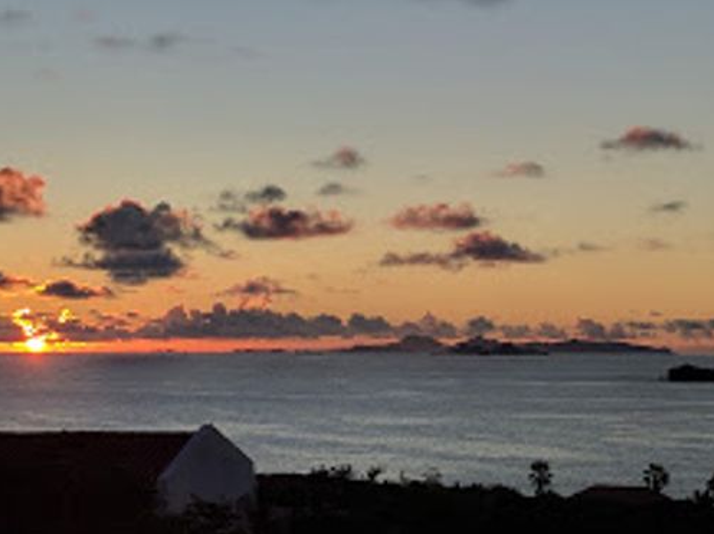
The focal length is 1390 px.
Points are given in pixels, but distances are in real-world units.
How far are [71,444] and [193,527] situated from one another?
120 feet

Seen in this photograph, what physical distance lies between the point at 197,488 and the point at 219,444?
2195 mm

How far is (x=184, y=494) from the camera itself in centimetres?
5762

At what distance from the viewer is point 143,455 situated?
190 feet

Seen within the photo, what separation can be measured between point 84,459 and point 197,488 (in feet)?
52.5

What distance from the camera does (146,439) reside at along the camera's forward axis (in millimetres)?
59681

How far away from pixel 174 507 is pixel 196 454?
9.99 ft

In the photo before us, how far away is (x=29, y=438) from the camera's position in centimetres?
5881

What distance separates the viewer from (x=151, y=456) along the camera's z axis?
190ft

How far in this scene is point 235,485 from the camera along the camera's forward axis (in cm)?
5946

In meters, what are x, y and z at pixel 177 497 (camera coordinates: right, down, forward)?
(-7.34, 9.43, 57.09)

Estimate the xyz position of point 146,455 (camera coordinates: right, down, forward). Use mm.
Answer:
(-8769, 7842, 57994)

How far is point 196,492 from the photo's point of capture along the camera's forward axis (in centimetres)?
5846

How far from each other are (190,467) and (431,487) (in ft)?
45.4

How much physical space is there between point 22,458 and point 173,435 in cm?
1969

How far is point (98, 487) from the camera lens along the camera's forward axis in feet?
114

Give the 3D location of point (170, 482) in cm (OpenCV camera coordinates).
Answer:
(-764, 885, 5718)

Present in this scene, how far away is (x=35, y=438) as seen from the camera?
194 feet
